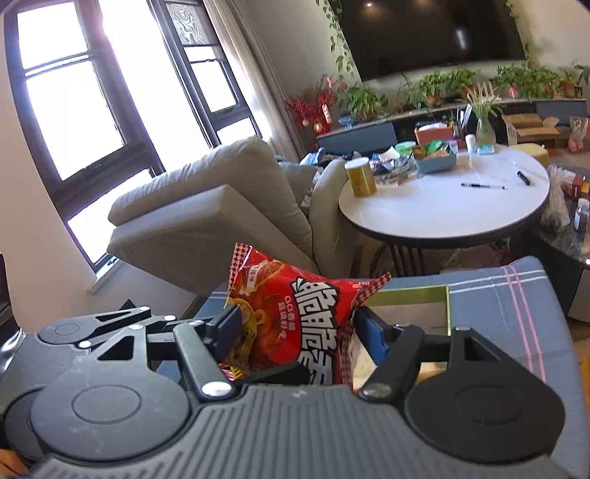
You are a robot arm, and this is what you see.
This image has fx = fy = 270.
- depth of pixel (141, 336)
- 8 centimetres
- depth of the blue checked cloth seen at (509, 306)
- 25 centimetres
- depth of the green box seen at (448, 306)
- 22 centimetres
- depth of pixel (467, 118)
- 90 centimetres
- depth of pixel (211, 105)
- 186 centimetres
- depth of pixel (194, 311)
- 138 centimetres
